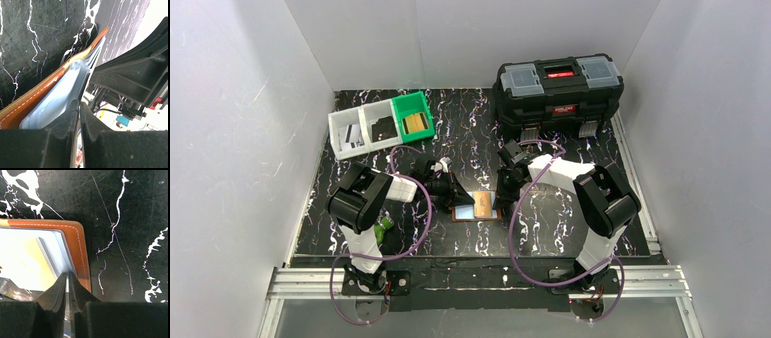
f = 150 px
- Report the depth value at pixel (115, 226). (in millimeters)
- 98 millimeters
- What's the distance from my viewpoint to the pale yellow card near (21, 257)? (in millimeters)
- 134 millimeters
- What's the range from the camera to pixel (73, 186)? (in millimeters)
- 87 millimeters
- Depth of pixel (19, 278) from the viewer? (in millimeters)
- 164 millimeters
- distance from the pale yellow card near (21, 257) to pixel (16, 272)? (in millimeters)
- 29 millimeters
